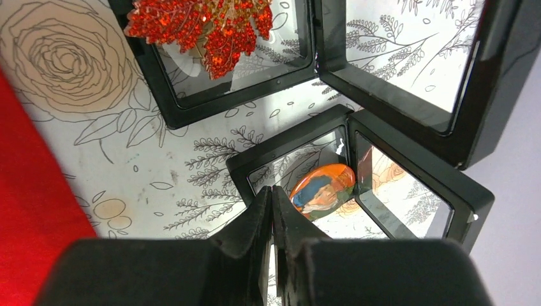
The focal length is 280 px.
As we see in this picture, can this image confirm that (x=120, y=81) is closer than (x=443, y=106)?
Yes

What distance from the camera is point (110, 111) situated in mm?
100

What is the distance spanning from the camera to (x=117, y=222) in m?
0.128

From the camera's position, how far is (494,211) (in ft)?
0.826

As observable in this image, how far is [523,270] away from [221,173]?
0.289 metres

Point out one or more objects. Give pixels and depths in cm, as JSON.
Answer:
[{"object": "open black case", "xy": [290, 153], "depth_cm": 14.7}, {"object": "red sequined leaf brooch", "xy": [204, 29], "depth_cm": 8.4}, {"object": "oval orange portrait brooch", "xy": [322, 190], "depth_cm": 17.1}]

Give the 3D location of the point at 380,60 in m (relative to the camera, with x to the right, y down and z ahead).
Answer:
(0.055, -0.049, 0.142)

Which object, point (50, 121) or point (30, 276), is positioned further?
point (30, 276)

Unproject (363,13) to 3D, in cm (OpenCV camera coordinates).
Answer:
(4.1, -6.4, 12.2)

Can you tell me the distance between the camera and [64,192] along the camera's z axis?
0.108 meters

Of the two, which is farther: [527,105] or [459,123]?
[527,105]

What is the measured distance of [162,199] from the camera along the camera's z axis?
131 mm

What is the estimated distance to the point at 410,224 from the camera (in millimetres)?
271

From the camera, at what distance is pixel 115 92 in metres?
0.098

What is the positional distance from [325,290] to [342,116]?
0.123 metres

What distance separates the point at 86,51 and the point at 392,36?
0.131m

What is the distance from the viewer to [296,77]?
0.374 feet

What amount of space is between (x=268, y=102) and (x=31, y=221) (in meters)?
0.109
